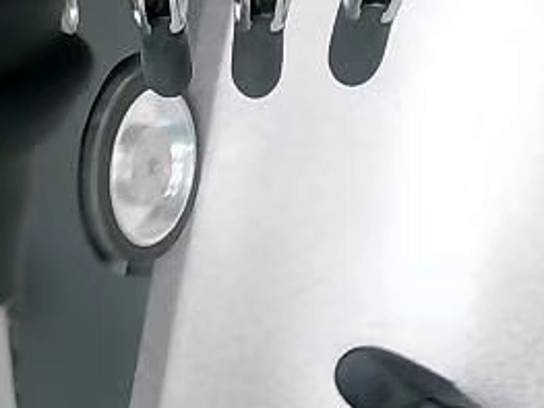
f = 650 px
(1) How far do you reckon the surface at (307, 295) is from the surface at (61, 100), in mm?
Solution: Close to 588 mm.
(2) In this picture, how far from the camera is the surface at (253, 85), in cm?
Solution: The depth is 20.1 cm.
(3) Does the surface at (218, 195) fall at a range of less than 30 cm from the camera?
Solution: no
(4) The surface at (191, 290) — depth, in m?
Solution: It's about 0.681 m away.
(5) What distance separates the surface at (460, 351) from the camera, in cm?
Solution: I'd estimate 60.1 cm.
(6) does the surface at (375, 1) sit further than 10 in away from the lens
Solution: no
